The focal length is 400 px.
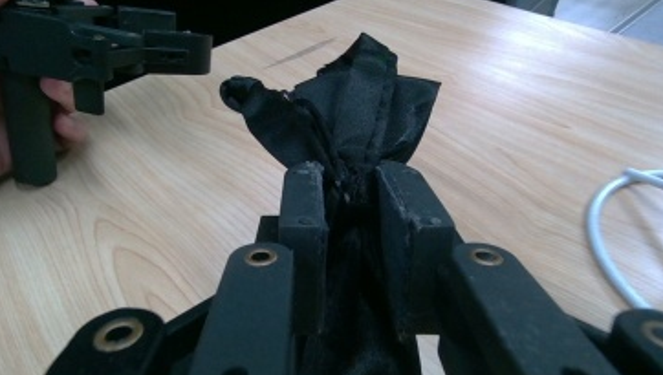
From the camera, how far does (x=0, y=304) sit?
0.636 ft

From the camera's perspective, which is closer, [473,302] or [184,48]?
[473,302]

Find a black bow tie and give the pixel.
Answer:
(347, 108)

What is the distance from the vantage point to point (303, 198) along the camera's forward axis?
86 millimetres

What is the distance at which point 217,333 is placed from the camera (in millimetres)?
53

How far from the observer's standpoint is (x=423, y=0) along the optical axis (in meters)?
0.46

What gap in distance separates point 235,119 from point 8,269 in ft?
0.55

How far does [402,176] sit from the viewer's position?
9.3 centimetres

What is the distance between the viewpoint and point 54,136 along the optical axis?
0.25m

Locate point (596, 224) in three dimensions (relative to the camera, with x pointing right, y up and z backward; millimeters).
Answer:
(143, -20, -220)

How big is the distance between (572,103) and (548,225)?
0.14 m

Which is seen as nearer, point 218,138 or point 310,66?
point 218,138

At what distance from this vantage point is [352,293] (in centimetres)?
9.5

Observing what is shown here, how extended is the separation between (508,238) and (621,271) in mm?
54

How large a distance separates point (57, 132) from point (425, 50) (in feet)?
1.02

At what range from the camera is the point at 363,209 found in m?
0.10

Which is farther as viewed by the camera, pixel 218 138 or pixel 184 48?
pixel 218 138

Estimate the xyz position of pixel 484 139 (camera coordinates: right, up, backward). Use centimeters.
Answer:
(10.6, 3.3, -28.0)
